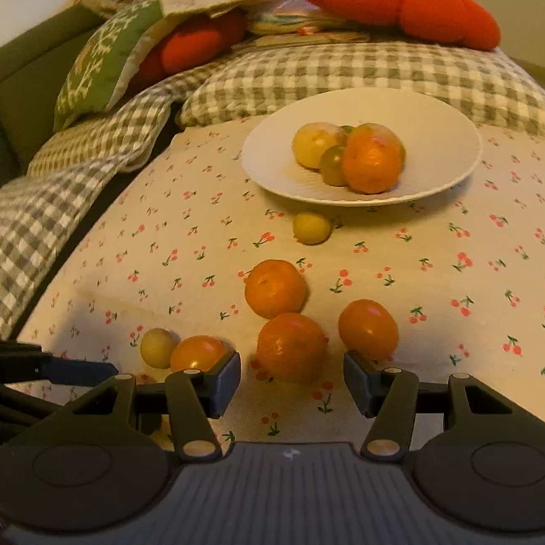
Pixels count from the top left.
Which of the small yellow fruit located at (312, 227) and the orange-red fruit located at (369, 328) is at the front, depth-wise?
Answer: the orange-red fruit
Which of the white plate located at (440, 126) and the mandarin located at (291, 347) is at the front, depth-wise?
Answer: the mandarin
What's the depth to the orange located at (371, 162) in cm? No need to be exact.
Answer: ~19 cm
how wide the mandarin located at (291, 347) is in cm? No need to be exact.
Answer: ~4 cm
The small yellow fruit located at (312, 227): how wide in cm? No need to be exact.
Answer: ~3 cm
